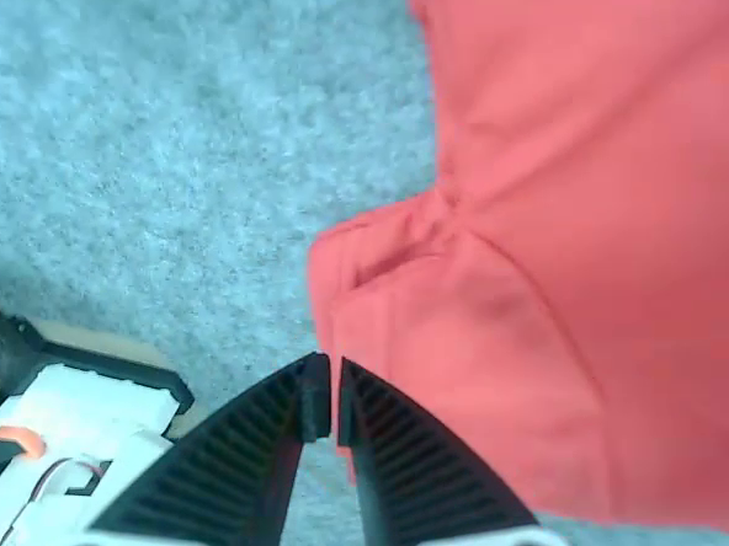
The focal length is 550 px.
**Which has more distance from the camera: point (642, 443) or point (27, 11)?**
point (642, 443)

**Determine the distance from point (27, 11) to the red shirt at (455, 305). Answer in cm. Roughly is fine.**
14

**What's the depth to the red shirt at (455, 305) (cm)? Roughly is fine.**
17

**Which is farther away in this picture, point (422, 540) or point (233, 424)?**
point (233, 424)

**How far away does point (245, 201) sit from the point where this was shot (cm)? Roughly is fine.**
17

